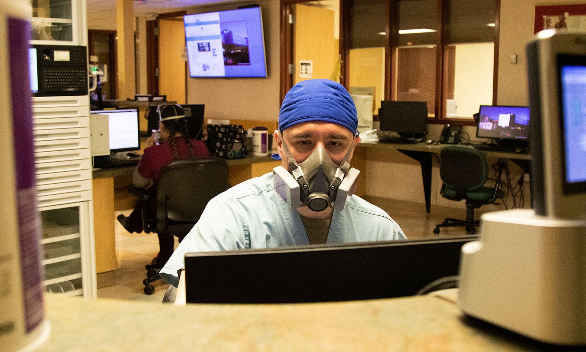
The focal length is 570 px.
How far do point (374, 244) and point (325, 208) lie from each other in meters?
0.71

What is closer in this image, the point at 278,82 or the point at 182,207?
the point at 182,207

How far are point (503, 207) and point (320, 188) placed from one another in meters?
5.74

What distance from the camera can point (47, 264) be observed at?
363 centimetres

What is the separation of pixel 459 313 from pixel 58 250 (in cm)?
357

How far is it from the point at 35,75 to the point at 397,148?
4514 mm

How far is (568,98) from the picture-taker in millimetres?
487

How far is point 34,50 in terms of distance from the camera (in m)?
3.33

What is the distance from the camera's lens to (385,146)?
6.94 meters

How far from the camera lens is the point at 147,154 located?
4.31 metres

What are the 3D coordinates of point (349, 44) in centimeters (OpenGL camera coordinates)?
(80, 186, -812)

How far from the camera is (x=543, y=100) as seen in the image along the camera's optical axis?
473 mm

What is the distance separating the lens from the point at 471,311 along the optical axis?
0.50 metres

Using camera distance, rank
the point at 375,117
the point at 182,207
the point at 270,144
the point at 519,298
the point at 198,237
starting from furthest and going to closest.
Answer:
the point at 375,117, the point at 270,144, the point at 182,207, the point at 198,237, the point at 519,298

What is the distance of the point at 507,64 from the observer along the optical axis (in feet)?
21.3

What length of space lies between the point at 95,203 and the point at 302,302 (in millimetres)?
3788

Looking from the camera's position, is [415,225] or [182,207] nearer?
[182,207]

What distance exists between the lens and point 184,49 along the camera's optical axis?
34.0ft

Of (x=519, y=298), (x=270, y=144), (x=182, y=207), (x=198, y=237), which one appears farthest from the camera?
(x=270, y=144)

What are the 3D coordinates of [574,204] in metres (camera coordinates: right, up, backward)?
(0.23, -0.02, -0.48)

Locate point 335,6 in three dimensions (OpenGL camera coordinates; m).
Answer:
(0.68, 2.72, -9.23)

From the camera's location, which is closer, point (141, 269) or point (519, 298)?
point (519, 298)

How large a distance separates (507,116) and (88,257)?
15.0 feet
